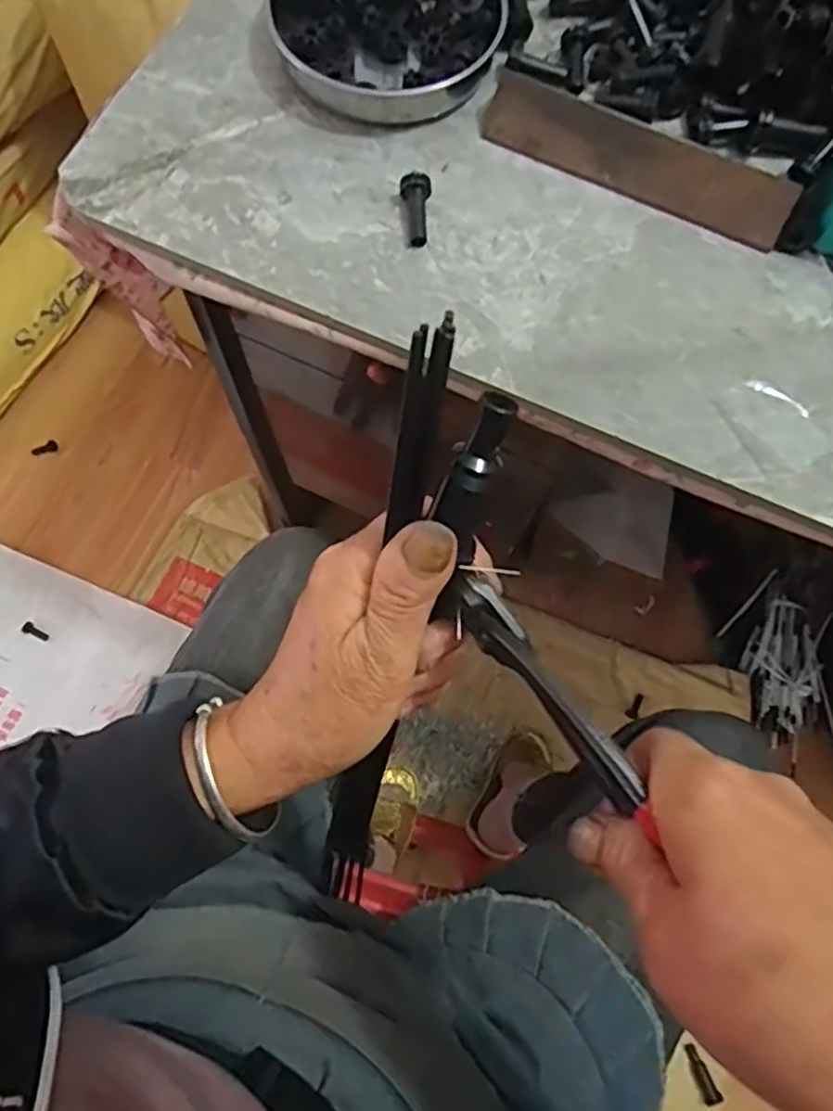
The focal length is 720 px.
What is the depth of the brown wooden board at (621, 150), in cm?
41.6
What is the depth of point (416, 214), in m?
0.397
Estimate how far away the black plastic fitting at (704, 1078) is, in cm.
94.9
